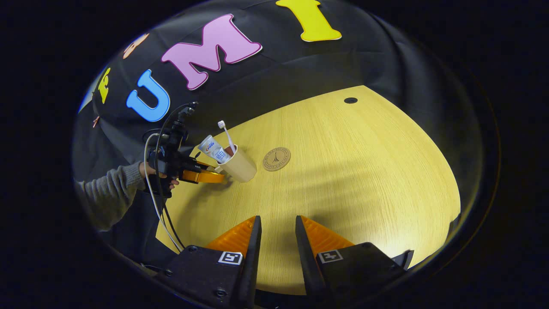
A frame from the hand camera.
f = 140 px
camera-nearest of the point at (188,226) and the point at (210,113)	The point at (188,226)
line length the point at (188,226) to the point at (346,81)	94 cm
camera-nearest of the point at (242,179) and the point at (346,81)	The point at (242,179)
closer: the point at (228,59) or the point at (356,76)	The point at (228,59)
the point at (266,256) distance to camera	21 cm
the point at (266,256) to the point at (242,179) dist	25 cm
